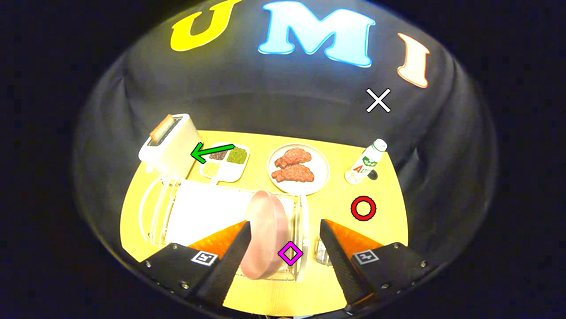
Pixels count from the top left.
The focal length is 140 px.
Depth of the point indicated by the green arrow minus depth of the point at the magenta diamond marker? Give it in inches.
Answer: 5.7 inches
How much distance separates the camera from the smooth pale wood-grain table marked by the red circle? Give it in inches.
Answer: 14.9 inches
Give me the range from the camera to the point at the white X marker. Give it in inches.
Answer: 14.8 inches
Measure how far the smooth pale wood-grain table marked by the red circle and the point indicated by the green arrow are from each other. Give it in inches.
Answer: 23.1 inches
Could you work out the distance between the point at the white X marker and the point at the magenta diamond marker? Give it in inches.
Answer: 22.9 inches
